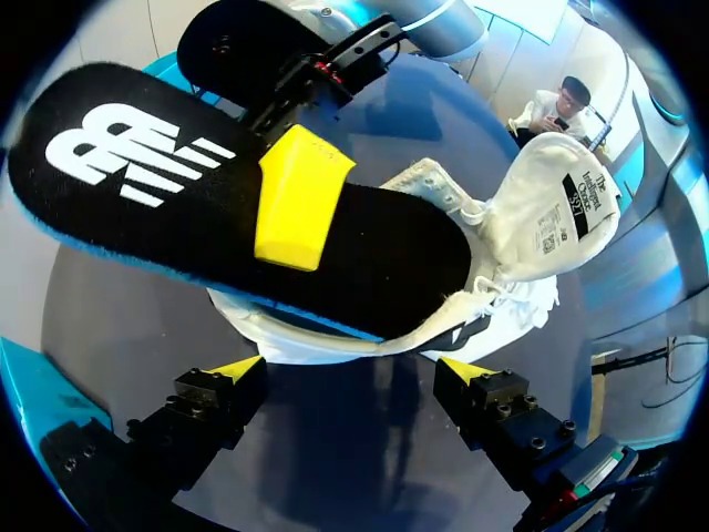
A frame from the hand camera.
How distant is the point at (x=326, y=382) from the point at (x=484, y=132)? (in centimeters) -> Approximately 50.2 cm
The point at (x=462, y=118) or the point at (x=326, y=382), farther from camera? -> The point at (x=462, y=118)
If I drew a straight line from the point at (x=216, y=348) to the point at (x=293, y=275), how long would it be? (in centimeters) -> Approximately 15.8 cm
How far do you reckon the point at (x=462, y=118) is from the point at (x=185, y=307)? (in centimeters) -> Approximately 55.1 cm
